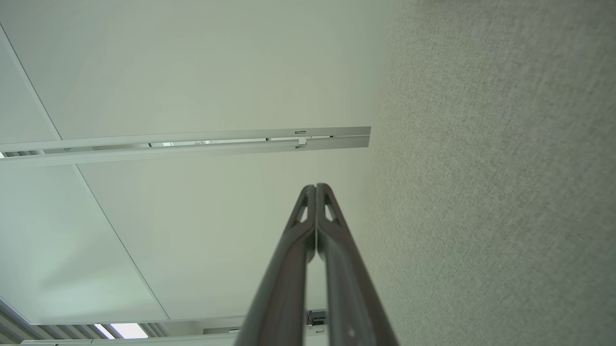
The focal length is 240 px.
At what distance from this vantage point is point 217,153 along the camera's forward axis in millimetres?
764

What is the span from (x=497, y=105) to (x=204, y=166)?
2.614 ft

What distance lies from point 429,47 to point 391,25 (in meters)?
0.117

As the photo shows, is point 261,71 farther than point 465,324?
Yes

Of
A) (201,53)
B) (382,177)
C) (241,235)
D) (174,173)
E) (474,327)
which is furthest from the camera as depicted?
(241,235)

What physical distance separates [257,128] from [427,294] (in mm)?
648

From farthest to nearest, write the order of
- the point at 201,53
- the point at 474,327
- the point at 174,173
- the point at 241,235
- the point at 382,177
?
the point at 241,235 > the point at 174,173 > the point at 201,53 > the point at 382,177 > the point at 474,327

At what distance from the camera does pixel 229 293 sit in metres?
1.135

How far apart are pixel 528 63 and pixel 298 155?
70.0 cm

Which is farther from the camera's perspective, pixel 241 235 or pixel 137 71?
pixel 241 235

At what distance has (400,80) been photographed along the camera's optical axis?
10.86 inches

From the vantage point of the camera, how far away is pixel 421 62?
0.742ft

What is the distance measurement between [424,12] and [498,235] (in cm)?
20.3

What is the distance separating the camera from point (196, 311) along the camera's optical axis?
119.6 centimetres

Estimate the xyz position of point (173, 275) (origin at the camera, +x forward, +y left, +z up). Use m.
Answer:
(1.041, 0.597, -0.447)

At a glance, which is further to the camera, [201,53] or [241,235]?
[241,235]

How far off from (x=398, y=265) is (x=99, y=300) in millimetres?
1469

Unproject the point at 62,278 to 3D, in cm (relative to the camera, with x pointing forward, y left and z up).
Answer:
(101.3, 110.6, -46.8)

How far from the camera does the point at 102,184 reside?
2.623 ft

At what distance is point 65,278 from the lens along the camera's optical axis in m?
1.012

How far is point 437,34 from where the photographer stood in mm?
199

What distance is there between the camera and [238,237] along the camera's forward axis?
956 mm

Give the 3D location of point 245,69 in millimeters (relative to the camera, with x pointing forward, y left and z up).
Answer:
(665, 177, 293)
